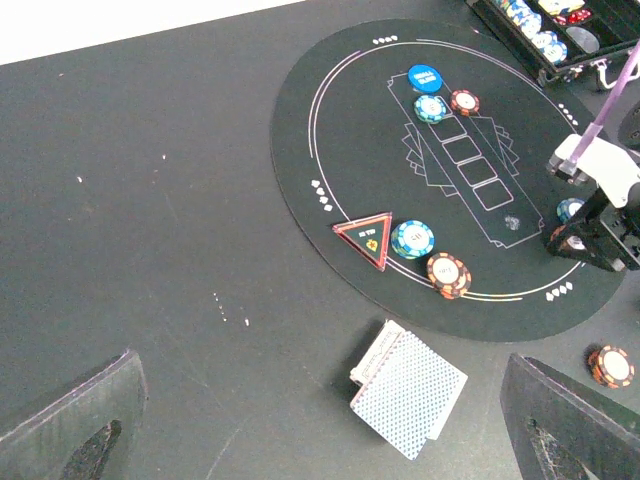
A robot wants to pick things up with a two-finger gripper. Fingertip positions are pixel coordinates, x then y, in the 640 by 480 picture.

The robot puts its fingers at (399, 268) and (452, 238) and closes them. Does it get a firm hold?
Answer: No

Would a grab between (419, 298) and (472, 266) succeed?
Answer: Yes

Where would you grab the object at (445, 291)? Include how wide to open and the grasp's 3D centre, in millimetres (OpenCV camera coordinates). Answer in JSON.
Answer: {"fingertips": [[419, 292], [466, 262]], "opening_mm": 69, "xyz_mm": [131, 36, 417]}

